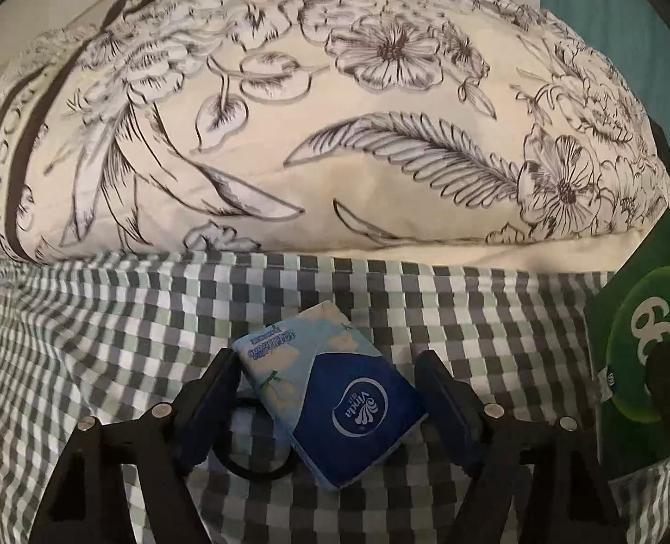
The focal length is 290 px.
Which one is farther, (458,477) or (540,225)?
(540,225)

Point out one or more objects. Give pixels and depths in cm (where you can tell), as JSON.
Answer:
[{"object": "black hair tie", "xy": [244, 466]}, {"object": "large floral pillow", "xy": [291, 124], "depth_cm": 12.5}, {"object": "checked bedsheet", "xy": [105, 341], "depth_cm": 12.3}]

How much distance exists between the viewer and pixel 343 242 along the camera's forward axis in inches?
6.01

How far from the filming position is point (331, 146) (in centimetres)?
12.9

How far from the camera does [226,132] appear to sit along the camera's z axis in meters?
0.124

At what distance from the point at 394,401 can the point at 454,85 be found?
17.0 cm

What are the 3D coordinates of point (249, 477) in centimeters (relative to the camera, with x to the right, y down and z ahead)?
(-3.4, 8.3, 9.0)

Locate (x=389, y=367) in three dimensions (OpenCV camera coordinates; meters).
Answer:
(0.023, 0.039, 0.111)

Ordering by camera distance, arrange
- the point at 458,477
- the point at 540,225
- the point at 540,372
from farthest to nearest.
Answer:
the point at 540,225 > the point at 540,372 > the point at 458,477

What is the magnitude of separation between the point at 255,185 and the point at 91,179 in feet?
0.367

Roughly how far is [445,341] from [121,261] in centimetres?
20.1

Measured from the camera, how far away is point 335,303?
14.6 centimetres

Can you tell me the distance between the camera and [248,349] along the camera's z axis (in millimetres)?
106

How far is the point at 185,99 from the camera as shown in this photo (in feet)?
0.404

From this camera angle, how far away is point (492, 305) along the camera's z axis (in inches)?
5.59

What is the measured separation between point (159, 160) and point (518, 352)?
216 mm

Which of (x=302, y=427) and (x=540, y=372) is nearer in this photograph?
(x=302, y=427)

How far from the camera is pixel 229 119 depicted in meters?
0.123
